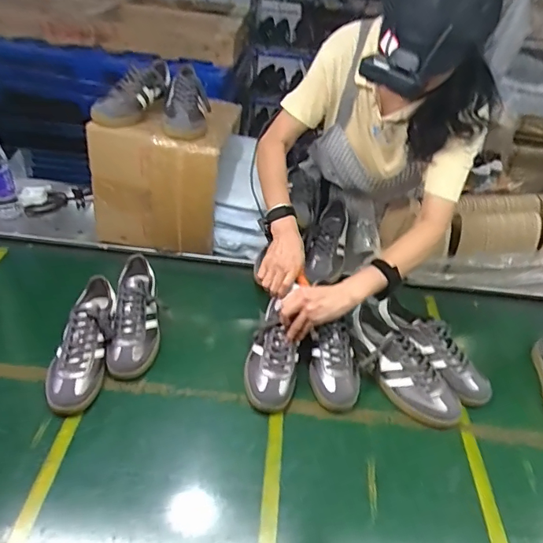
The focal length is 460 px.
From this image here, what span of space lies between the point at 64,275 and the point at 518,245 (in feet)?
3.607

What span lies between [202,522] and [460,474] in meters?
0.434

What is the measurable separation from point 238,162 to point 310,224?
0.279 metres

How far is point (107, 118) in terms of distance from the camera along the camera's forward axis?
942 millimetres

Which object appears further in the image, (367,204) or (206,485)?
(367,204)

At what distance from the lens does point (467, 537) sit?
70.4 centimetres

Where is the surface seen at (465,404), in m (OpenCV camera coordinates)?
(0.372, 0.254, 0.879)

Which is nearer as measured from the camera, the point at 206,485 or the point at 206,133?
the point at 206,485

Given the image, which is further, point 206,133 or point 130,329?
point 206,133

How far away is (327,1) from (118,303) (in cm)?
164.5

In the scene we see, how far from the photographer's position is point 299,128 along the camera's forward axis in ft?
3.003

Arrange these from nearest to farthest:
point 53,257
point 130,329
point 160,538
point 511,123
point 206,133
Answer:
point 160,538
point 130,329
point 206,133
point 53,257
point 511,123

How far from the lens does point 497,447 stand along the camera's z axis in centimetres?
81.7

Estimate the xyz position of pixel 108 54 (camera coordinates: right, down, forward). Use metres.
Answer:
(-0.598, -0.797, 1.685)

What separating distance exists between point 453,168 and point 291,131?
0.322m

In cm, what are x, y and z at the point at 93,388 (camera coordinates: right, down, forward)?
(-30.8, 20.2, 79.2)

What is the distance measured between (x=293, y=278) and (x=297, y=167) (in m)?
0.389

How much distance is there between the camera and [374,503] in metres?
0.722

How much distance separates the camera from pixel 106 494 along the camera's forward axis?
0.702 m

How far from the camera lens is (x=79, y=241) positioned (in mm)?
1097

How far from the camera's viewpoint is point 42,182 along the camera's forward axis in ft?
3.925

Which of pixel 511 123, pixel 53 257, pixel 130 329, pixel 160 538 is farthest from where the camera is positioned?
pixel 511 123

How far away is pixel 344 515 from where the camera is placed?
0.704 m
